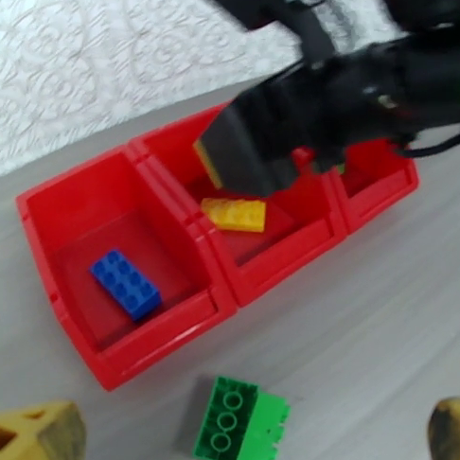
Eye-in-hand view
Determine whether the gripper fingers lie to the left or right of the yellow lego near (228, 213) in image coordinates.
Right
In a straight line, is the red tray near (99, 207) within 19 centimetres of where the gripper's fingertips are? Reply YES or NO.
NO
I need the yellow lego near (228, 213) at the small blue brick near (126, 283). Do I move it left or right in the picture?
Left
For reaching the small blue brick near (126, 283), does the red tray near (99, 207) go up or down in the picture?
Down
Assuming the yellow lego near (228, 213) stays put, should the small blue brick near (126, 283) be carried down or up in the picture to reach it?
Up
